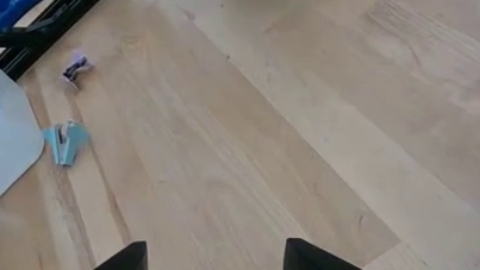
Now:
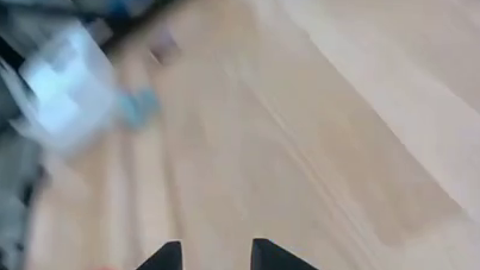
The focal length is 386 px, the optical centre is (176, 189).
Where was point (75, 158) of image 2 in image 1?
[5, 200]
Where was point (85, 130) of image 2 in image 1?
[9, 168]
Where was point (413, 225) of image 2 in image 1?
[359, 252]
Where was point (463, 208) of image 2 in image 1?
[397, 233]
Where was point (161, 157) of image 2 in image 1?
[104, 195]
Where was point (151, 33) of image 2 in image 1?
[59, 49]
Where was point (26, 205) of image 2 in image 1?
out of view
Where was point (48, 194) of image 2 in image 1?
out of view
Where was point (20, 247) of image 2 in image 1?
out of view
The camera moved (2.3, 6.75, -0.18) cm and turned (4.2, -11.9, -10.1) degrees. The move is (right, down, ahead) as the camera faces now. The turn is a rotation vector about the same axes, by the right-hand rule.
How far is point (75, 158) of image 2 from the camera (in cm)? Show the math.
In image 1: (5, 200)
Lens distortion: small
Without the rotation = (5, 200) rotated by (-4.2, 11.9, 10.1) degrees = (92, 205)
Disparity in y = 205 − 158 = 47 px
Pixels from centre = 205 − 189 = 16 px
Depth = (focal length × move down − pixels from centre × move ahead) ÷ disparity = (386 × 6.75 − 16 × (-0.18)) ÷ 47 = (2605.5 − (-2.88)) ÷ 47 = 2608.38 ÷ 47 = 55.5 cm
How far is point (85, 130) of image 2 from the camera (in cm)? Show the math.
In image 1: (9, 168)
Lens distortion: small
Without the rotation = (9, 168) rotated by (-4.2, 11.9, 10.1) degrees = (101, 176)
Disparity in y = 176 − 130 = 46 px
Pixels from centre = 176 − 189 = -13 px
Depth = (focal length × move down − pixels from centre × move ahead) ÷ disparity = (386 × 6.75 − (-13) × (-0.18)) ÷ 46 = (2605.5 − 2.34) ÷ 46 = 2603.16 ÷ 46 = 56.6 cm
